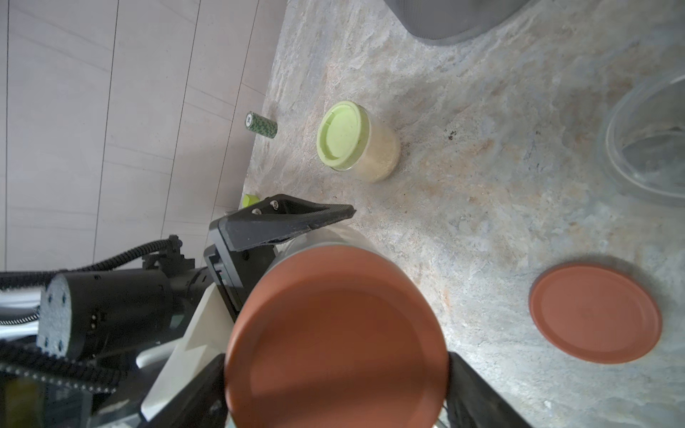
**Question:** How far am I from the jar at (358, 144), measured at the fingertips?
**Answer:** ~25.3 cm

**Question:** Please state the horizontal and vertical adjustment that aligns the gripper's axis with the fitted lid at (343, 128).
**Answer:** right 1.3 cm, up 5.5 cm

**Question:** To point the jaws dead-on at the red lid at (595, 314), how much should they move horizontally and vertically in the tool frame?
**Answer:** right 24.4 cm, down 7.9 cm

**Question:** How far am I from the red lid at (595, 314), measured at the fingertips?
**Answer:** ~27.7 cm

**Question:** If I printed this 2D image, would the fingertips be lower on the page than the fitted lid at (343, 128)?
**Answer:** yes

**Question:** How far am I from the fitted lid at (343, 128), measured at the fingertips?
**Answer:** ~28.0 cm

